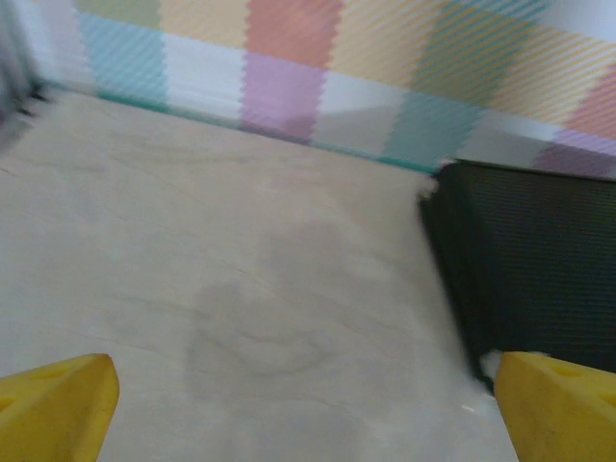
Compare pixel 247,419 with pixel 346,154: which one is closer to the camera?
Pixel 247,419 is nearer.
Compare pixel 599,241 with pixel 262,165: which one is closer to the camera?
Pixel 599,241 is nearer.
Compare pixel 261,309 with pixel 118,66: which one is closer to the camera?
Pixel 261,309 is nearer.
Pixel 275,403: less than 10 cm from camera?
No
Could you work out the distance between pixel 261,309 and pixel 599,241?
Approximately 28.6 cm.
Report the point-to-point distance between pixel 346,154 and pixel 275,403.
Somewhere around 30.4 cm.
